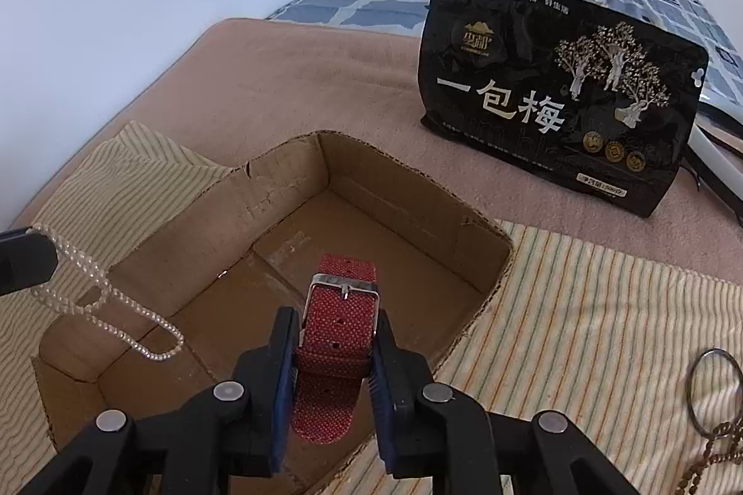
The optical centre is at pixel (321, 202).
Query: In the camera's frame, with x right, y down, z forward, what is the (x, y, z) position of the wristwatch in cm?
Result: (0.4, 3.1, 9.9)
